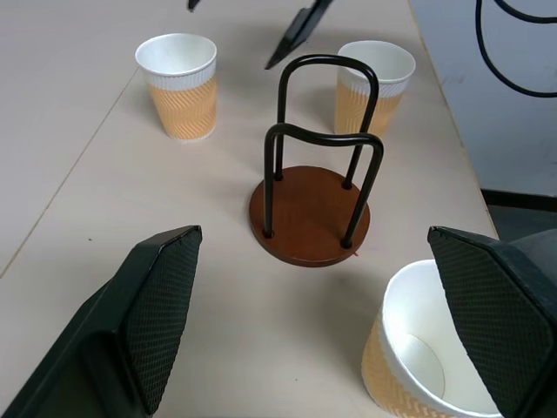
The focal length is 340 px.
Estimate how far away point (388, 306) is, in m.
0.190
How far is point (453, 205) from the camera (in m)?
0.314
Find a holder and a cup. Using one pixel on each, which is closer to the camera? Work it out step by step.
Holder: pixel (312, 200), depth ≈ 30.4 cm
Cup: pixel (177, 63), depth ≈ 33.6 cm
Compare the depths: 30.4 < 33.6
Answer: holder
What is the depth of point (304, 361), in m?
0.228
